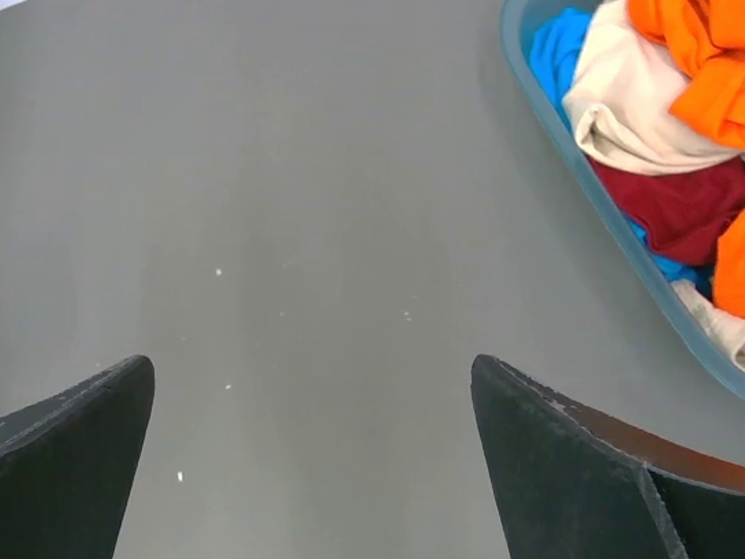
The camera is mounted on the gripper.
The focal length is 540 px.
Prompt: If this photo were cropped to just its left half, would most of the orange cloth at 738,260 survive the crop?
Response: No

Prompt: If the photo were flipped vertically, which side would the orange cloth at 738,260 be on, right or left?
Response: Right

